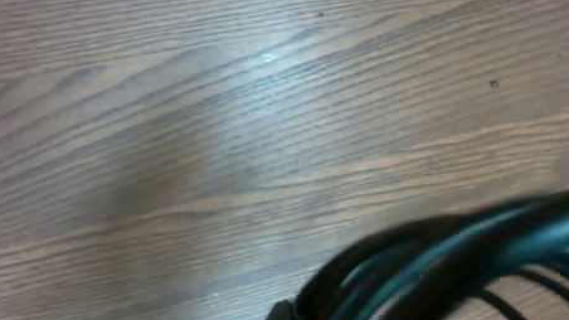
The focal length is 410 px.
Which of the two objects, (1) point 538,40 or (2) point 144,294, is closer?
(2) point 144,294

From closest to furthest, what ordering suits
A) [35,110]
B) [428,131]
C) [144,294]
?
1. [35,110]
2. [144,294]
3. [428,131]

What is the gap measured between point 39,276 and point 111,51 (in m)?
0.185

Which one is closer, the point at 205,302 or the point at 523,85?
the point at 205,302

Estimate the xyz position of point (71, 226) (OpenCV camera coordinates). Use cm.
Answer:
(-16.7, 5.2, 33.3)

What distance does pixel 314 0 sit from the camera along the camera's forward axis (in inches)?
13.79

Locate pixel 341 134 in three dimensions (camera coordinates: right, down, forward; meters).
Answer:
(0.051, -0.023, 0.362)

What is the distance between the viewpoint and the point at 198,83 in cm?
34.1

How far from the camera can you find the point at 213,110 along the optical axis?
0.344 m

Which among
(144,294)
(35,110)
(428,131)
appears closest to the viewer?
(35,110)

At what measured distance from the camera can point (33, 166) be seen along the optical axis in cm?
32.6

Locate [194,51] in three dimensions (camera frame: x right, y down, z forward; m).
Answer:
(-0.071, -0.087, 0.339)

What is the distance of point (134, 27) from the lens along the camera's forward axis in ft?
1.085

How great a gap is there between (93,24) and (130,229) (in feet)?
0.527

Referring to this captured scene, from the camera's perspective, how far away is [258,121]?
350 mm

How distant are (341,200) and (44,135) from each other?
243mm

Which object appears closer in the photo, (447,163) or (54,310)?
(54,310)

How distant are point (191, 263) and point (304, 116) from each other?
6.19 inches

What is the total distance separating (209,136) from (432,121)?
7.97 inches

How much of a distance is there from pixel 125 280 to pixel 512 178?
373 mm

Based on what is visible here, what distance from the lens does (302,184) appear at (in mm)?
360

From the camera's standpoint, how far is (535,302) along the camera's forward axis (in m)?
0.409

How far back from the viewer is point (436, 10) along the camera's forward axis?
1.206 ft
